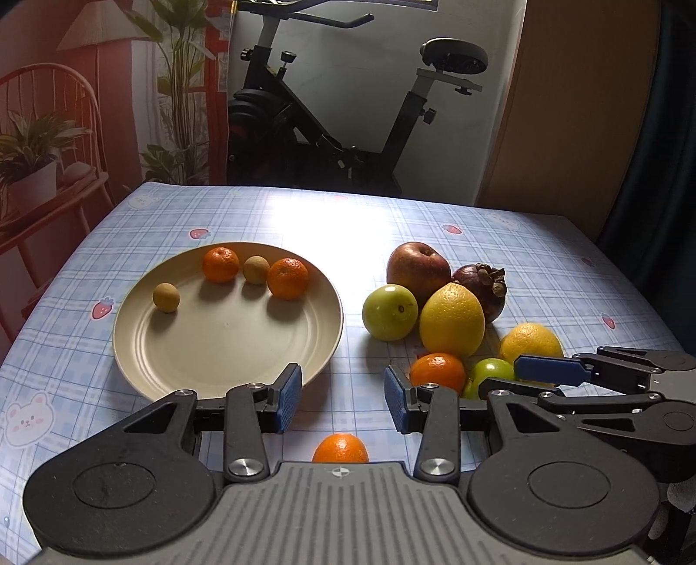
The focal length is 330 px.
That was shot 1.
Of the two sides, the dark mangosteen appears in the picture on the right.
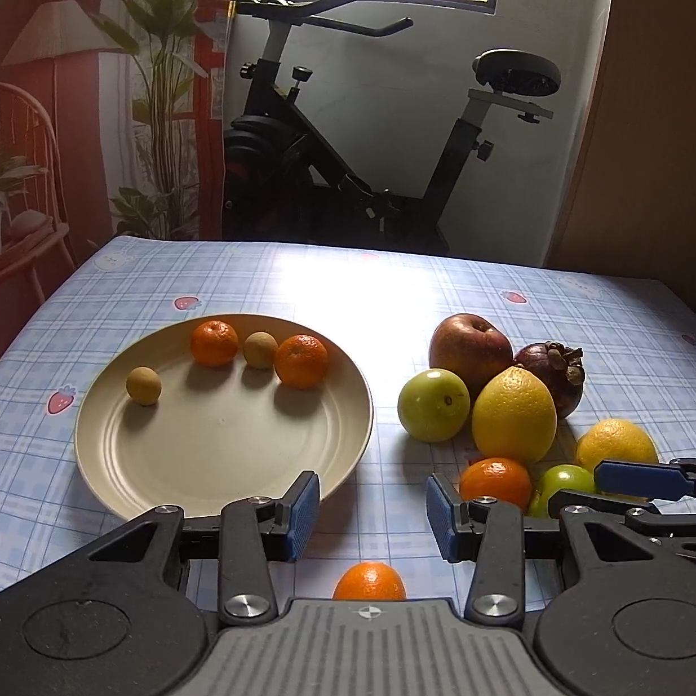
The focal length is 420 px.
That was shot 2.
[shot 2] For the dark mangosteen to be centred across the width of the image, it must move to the left.
